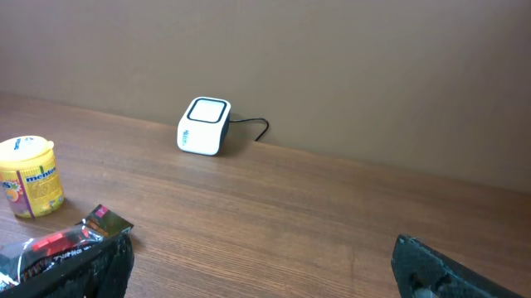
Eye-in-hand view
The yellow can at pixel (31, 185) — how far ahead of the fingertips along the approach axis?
0.201 m
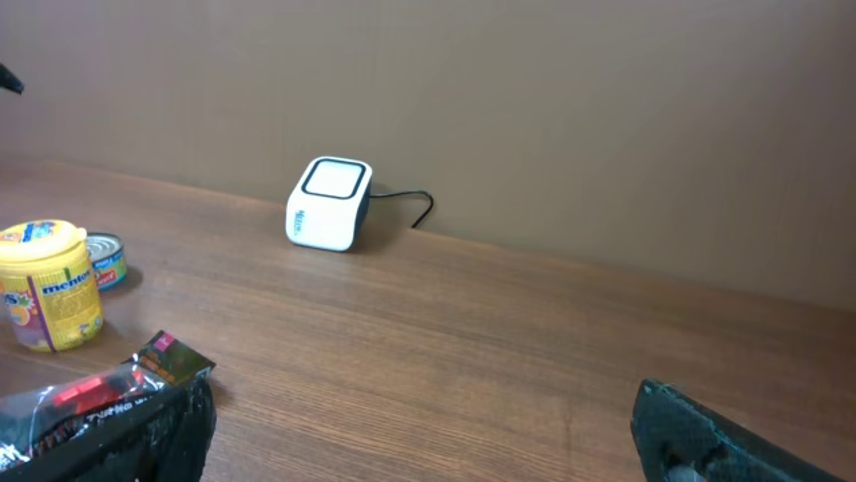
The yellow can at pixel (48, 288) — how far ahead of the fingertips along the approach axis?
0.200 m
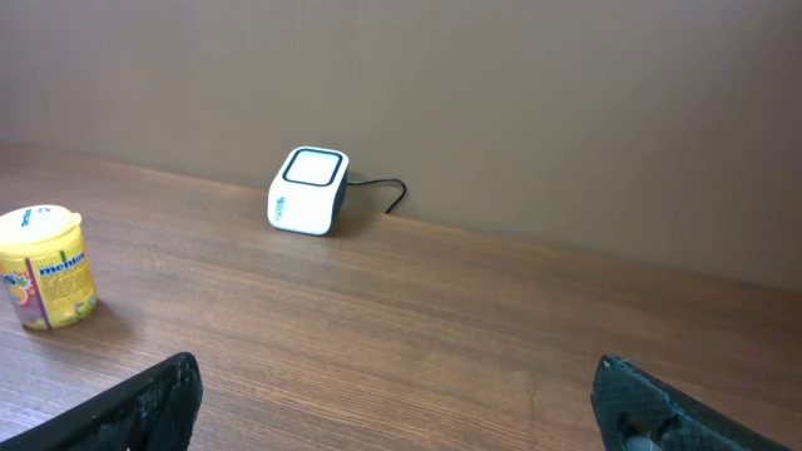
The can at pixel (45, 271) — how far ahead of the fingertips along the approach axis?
0.201 m
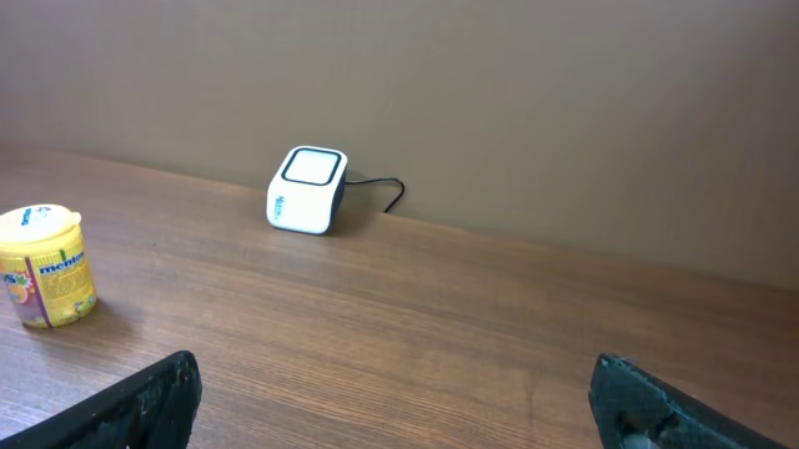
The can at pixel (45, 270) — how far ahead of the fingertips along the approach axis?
0.201 m
